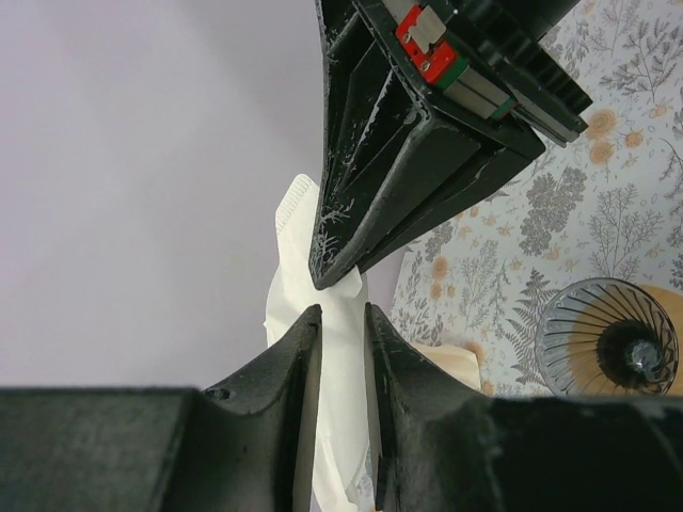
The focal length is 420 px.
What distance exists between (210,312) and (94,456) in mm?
705

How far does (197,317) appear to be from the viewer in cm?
69.1

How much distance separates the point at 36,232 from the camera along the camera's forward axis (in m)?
0.58

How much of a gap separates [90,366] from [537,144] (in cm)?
70.3

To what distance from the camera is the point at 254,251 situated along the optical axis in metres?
0.72

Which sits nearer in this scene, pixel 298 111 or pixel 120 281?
pixel 120 281

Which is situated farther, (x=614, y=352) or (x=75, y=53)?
(x=75, y=53)

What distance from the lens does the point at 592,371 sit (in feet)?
1.21

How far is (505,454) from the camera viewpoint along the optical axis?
1.20 inches

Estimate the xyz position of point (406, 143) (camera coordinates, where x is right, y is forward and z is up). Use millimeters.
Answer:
(15, 106, 29)

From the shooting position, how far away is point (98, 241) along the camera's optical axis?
615mm

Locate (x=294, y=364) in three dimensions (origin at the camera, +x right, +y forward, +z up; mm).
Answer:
(-12, 90, -23)

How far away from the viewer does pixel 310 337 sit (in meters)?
0.11

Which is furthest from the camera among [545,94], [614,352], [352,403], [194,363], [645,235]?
[194,363]

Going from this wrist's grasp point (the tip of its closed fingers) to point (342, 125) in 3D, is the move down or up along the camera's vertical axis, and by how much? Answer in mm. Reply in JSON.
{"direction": "up", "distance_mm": 67}

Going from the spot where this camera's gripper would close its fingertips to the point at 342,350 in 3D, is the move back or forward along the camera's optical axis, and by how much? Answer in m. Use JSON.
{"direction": "forward", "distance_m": 0.023}

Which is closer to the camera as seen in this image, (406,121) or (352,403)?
(406,121)

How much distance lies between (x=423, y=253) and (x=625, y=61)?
1.380 ft

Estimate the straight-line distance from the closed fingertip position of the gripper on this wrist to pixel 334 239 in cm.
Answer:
2.6

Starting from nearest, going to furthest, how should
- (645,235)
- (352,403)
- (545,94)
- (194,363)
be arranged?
1. (545,94)
2. (352,403)
3. (645,235)
4. (194,363)

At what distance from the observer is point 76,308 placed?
612 mm

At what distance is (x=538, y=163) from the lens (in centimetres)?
61.1

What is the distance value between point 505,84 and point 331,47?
6.6 centimetres

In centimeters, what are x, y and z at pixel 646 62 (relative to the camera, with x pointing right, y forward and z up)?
(36.4, 50.5, 23.8)

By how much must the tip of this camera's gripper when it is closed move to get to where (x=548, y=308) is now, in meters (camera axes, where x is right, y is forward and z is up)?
(0.182, 0.225, -0.027)

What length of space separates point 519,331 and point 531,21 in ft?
1.74

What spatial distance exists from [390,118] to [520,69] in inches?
1.51
